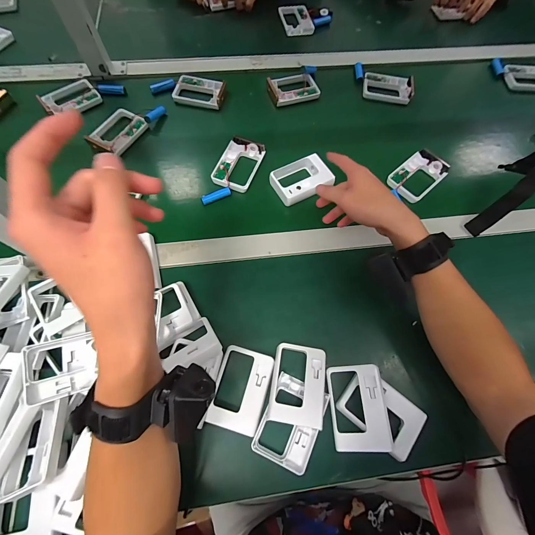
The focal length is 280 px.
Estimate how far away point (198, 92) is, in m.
0.559
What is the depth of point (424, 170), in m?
0.496
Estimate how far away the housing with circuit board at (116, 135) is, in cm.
51.8
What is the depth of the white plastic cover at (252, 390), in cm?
35.8
